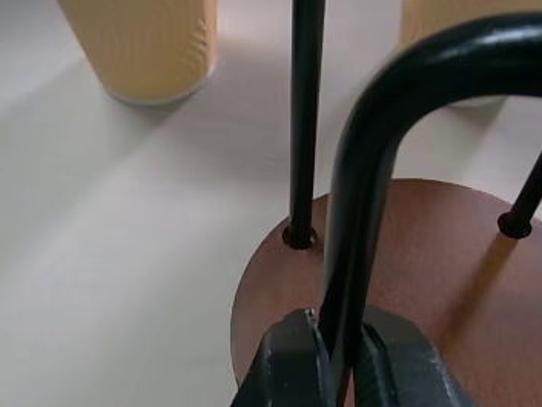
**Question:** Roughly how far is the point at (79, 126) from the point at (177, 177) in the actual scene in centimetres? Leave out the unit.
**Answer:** 5.1

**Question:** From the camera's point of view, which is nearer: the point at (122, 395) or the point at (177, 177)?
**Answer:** point at (122, 395)

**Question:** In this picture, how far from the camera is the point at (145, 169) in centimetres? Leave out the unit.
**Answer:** 25.2

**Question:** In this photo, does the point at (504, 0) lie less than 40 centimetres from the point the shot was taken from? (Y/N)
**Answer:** Y.

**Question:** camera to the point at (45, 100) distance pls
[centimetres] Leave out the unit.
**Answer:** 27.1

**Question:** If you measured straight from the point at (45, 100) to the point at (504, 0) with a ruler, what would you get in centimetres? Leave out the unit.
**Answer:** 19.0

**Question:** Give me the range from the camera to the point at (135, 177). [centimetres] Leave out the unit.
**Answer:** 25.0

